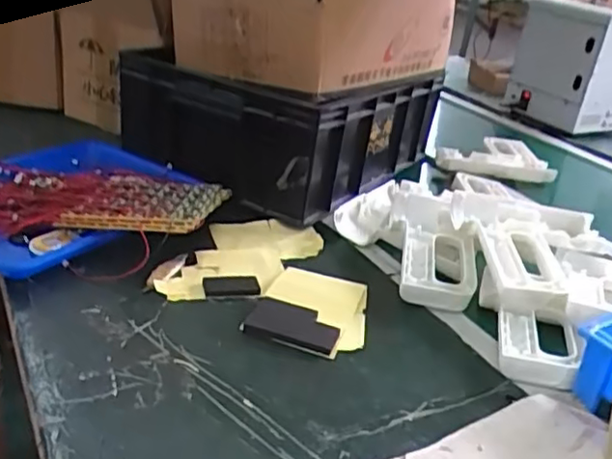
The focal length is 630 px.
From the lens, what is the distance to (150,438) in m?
0.490

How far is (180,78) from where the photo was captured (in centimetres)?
91.4

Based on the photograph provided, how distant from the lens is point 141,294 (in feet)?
2.223

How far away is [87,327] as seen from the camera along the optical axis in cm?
61.8

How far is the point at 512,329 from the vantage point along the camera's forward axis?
0.666 metres

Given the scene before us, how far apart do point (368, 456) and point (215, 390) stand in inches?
5.66

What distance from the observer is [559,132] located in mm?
1483

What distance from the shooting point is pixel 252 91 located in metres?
0.851

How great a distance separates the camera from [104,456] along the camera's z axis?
18.59 inches

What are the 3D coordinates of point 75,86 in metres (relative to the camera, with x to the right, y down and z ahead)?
(-0.430, -0.268, 1.182)

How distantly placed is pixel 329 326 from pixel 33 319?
295mm

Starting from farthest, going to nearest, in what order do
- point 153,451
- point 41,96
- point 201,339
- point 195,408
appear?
point 41,96 > point 201,339 > point 195,408 > point 153,451

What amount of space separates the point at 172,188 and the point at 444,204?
371 mm

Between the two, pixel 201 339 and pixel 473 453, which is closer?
pixel 473 453

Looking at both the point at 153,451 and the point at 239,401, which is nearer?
the point at 153,451

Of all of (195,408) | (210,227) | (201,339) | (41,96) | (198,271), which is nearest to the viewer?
(195,408)

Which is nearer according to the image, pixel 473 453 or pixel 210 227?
pixel 473 453

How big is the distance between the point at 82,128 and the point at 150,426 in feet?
2.701

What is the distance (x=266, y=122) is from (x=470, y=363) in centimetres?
41.1

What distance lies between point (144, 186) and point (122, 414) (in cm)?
43.2

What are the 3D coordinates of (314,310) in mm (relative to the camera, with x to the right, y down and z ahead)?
(9, 87, 686)

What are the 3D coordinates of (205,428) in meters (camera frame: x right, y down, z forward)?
(-0.081, 0.161, 0.511)

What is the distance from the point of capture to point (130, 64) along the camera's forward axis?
94.6cm
